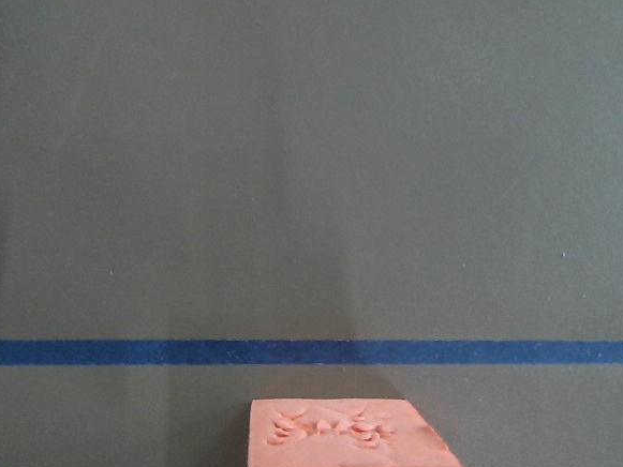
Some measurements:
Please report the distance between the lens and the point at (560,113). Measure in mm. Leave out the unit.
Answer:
206
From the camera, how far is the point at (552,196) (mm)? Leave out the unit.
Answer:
205
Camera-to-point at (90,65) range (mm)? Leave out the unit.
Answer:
187
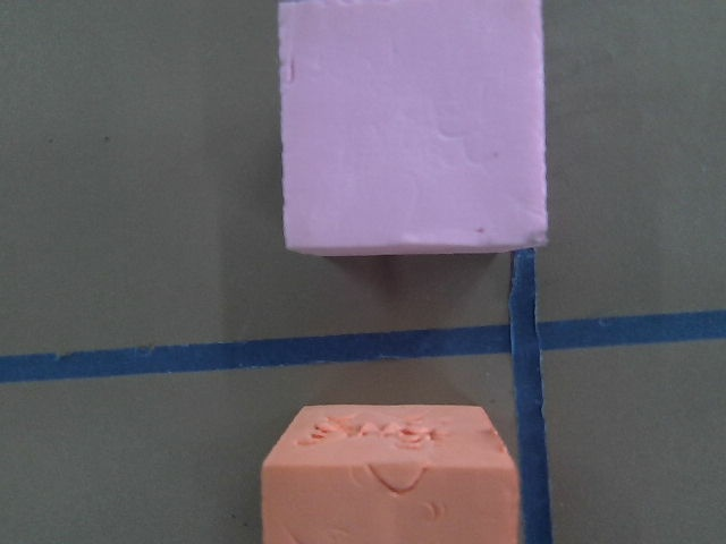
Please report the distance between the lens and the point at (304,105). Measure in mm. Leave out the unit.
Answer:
122
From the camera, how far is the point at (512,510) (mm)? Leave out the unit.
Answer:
119
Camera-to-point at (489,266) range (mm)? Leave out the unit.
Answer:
178
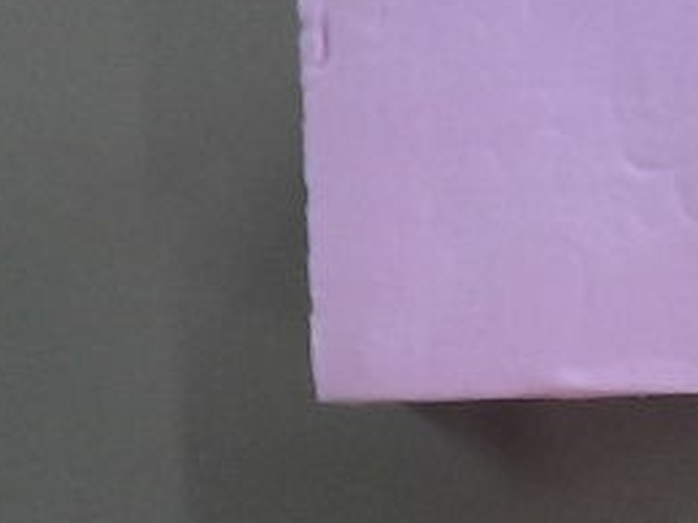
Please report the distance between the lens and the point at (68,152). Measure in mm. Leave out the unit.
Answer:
213
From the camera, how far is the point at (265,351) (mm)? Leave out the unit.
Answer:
203
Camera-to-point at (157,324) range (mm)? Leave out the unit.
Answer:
207
